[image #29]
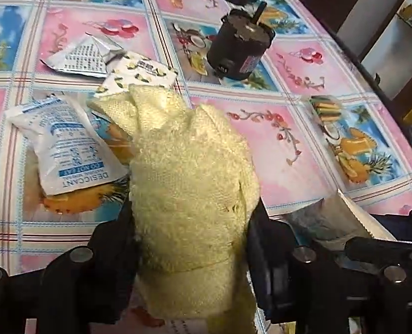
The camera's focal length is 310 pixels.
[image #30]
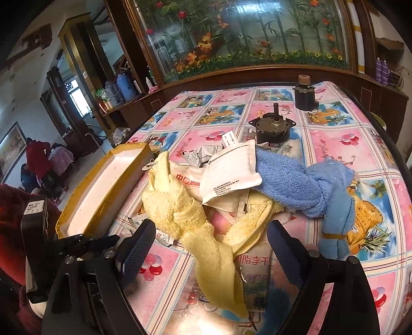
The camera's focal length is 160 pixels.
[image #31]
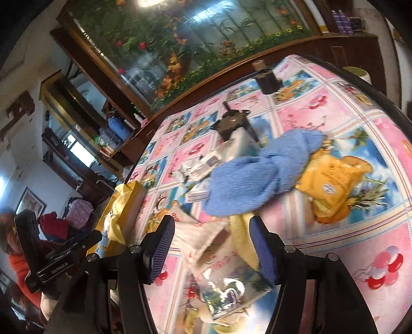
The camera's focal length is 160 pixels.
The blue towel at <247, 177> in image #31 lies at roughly fifteen centimetres from the camera.
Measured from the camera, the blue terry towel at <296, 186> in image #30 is thirteen centimetres away.
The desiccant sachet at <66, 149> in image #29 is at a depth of nineteen centimetres.
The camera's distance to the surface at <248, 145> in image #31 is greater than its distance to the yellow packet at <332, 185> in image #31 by five centimetres.
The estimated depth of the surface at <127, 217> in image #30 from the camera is twenty-five centimetres.
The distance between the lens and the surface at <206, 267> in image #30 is thirteen centimetres.
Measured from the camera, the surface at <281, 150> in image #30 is fifteen centimetres away.
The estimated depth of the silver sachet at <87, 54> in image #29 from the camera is twenty-six centimetres.
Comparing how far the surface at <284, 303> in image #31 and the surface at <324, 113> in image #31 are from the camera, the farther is the surface at <324, 113> in image #31.
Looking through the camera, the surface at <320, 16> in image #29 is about one hundred forty-six centimetres away.
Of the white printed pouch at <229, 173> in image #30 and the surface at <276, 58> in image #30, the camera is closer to the white printed pouch at <229, 173> in image #30.
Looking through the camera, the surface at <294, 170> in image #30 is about thirteen centimetres away.
